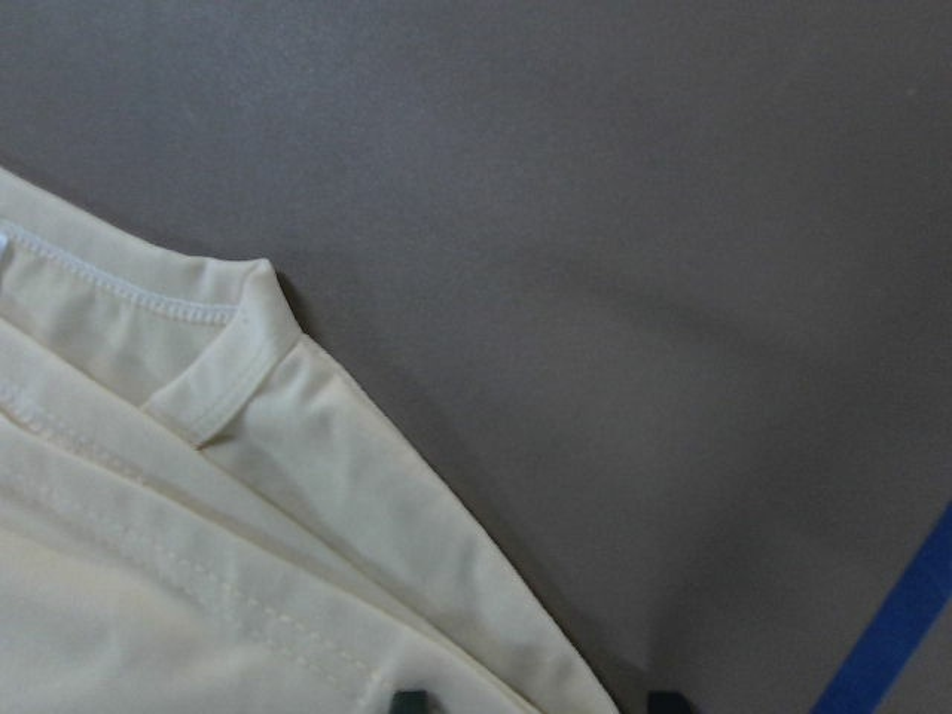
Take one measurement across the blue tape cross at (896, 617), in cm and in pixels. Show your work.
True size ~ 1.0 cm
Endpoints: (881, 607), (923, 635)
Size in pixels = sqrt((923 - 881)**2 + (635 - 607)**2) = 50 px
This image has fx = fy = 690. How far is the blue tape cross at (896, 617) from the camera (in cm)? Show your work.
Depth = focal length * true size / size in pixels = 690 * 1.0 / 50 = 13.8 cm
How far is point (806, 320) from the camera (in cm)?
15.3
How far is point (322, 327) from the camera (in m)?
0.173
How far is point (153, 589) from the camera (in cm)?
17.1
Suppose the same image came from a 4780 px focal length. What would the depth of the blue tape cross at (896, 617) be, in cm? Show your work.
Depth = focal length * true size / size in pixels = 4780 * 1.0 / 50 = 95.6 cm
